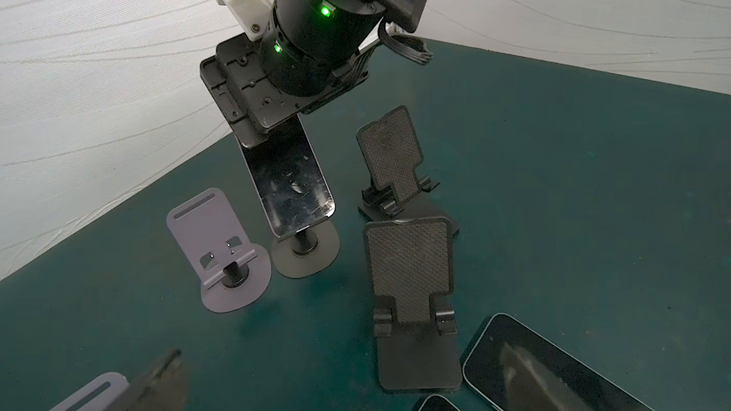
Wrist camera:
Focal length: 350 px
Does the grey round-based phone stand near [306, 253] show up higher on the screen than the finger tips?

yes

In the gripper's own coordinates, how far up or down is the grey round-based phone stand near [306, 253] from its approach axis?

down 7.0 inches

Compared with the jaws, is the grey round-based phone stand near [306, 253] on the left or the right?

left

